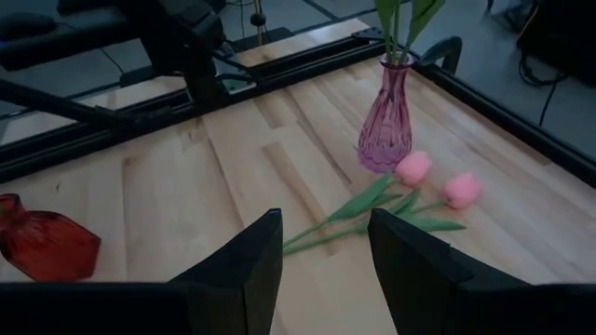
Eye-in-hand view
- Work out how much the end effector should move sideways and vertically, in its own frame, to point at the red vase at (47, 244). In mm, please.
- Left: 266 millimetres; down: 121 millimetres.
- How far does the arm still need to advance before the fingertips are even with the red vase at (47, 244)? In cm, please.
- About 15.6 centimetres.
